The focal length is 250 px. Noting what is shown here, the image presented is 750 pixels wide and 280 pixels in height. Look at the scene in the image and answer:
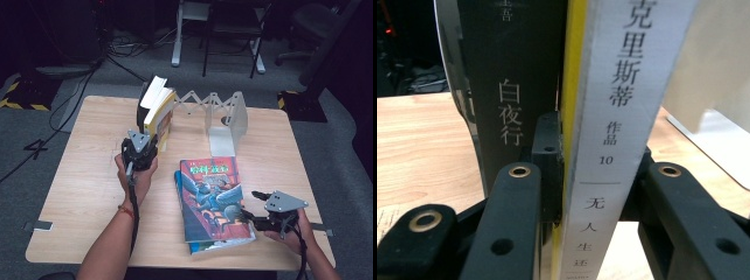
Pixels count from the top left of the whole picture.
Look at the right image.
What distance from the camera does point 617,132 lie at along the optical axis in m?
0.061

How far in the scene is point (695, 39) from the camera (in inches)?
9.96

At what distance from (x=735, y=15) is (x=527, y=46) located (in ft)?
0.686

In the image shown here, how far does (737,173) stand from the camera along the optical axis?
260mm

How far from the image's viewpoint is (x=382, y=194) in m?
0.219

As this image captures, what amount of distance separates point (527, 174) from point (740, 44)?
0.754 feet

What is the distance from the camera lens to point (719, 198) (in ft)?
0.768

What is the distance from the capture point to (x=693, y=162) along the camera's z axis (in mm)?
271

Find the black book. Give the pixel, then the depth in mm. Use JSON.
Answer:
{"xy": [509, 105], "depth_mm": 109}

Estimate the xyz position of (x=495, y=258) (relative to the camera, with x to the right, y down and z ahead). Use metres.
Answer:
(-0.013, 0.023, 0.048)

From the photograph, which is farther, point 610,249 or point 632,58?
point 610,249

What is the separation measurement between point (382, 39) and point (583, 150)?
175.7 centimetres

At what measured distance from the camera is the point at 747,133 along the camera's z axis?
0.315 m

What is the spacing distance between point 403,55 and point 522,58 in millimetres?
1884

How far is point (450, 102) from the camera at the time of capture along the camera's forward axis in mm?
340

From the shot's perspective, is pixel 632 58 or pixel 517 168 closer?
pixel 632 58

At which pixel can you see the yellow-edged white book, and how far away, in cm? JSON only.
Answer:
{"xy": [625, 117], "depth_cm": 5.8}

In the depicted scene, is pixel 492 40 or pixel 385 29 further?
pixel 385 29

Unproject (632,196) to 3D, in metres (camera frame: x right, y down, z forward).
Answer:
(0.023, 0.019, 0.085)
